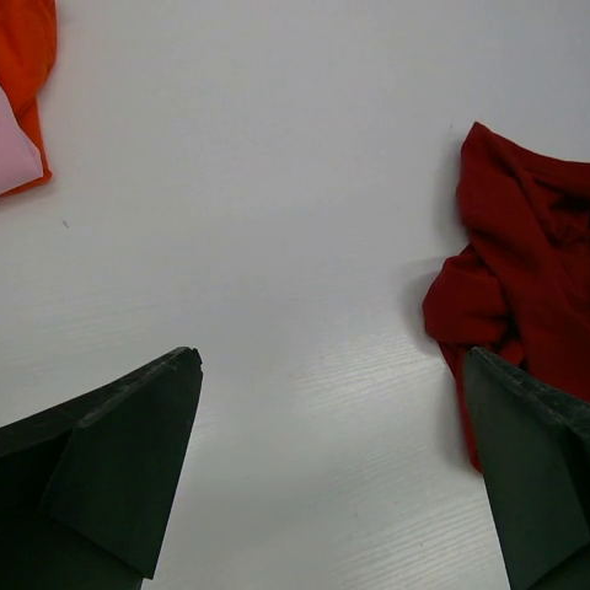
From the jaws, how far left or right is the red cloth @ (564, 234)? (in m) Reply in plain English.
Roughly 0.198 m to the right.
So how far away from us is the red cloth @ (564, 234) in this picture? (in m) Reply in plain English.
Looks like 0.429 m.
